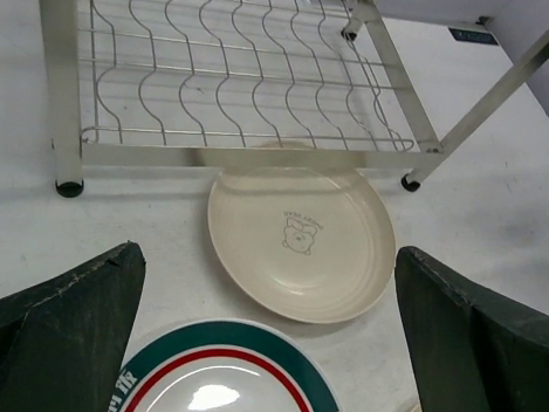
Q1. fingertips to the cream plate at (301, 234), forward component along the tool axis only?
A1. About 191 mm.

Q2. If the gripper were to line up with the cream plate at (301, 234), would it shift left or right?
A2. I'm going with right.

